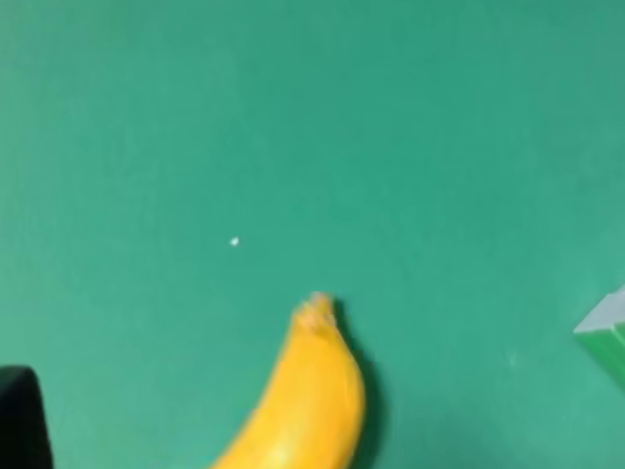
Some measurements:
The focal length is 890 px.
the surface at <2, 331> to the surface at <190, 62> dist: 4 inches.
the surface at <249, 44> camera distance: 11 inches.
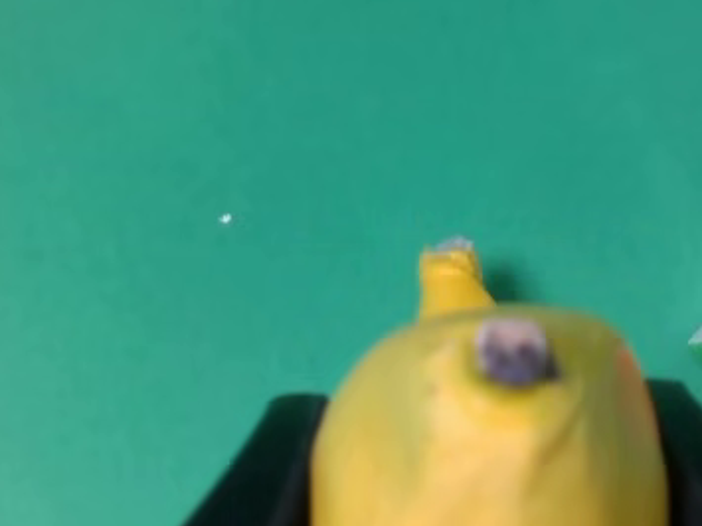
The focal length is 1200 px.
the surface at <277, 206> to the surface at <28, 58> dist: 3 inches.
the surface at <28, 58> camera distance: 11 inches.
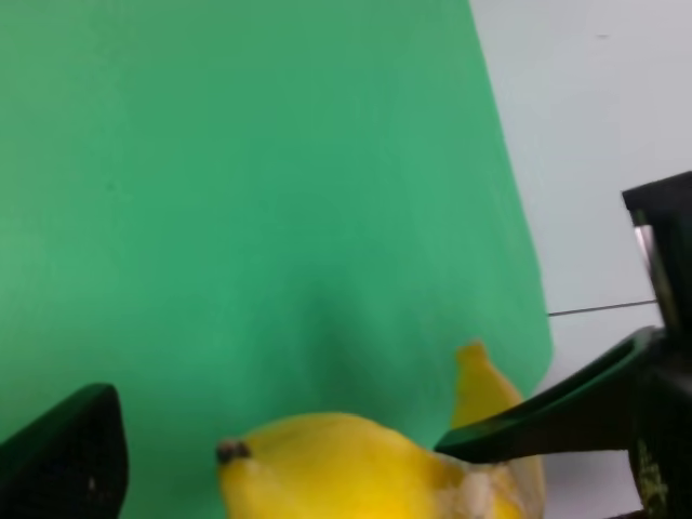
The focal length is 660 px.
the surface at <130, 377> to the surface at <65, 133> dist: 3 inches.
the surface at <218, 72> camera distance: 9 inches.
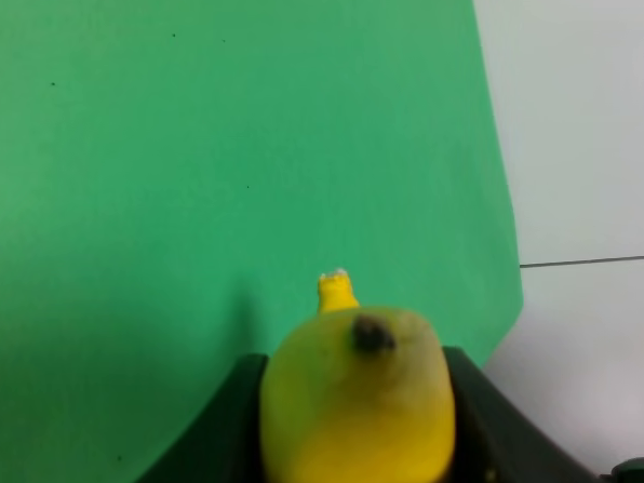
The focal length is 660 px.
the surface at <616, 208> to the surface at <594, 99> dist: 3 inches.
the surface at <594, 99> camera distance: 20 inches.
